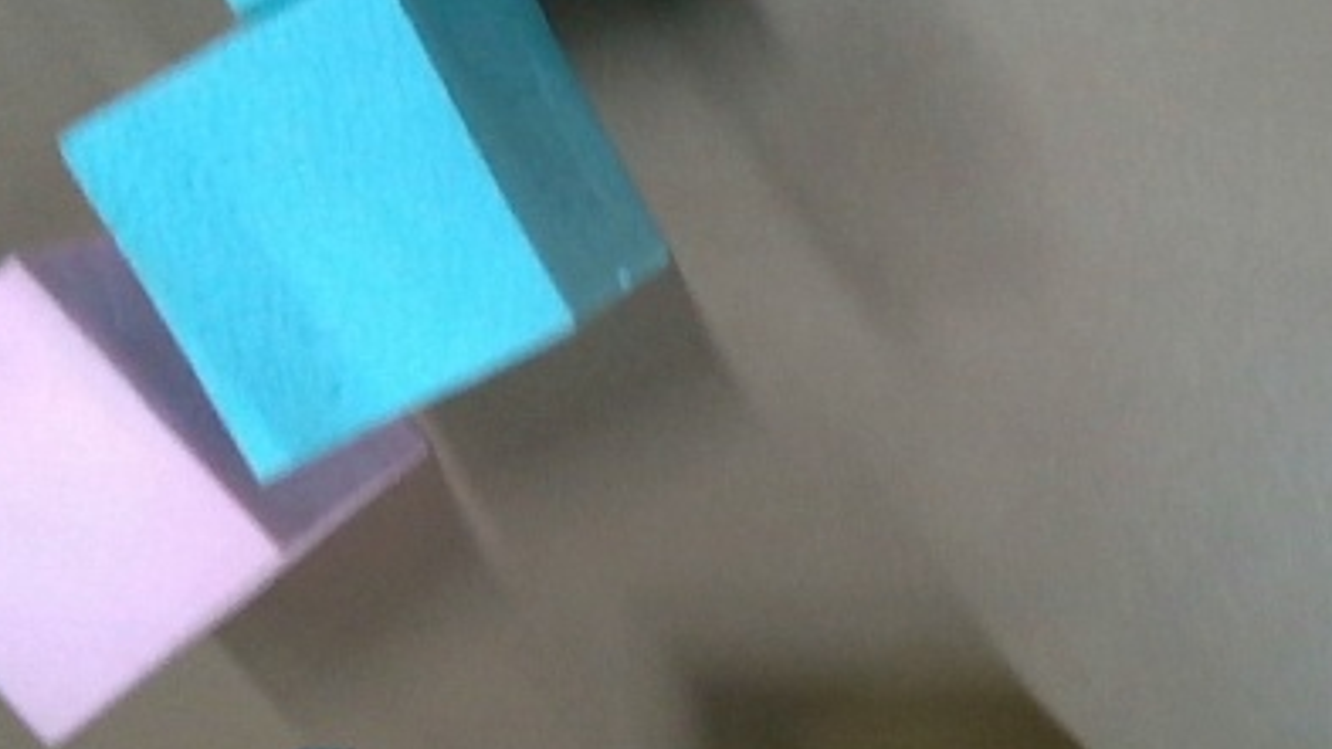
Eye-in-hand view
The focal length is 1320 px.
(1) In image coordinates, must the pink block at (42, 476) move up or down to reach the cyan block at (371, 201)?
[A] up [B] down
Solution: A
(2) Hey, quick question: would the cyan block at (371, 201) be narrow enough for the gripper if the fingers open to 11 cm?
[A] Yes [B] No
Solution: A
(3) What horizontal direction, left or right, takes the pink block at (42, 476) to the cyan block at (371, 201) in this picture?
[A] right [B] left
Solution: A
